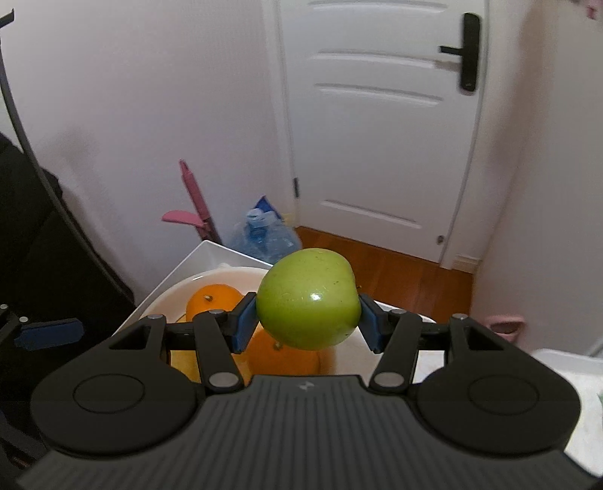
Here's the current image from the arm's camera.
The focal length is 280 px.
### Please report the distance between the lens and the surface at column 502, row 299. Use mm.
696

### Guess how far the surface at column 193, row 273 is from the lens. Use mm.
289

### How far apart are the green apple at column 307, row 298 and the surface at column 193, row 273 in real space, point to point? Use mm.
221

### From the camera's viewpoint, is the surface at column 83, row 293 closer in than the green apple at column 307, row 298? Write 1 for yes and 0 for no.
0

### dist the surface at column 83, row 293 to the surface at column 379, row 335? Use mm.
555

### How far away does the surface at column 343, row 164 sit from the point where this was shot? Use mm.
1140

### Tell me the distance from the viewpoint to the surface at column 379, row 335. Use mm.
93

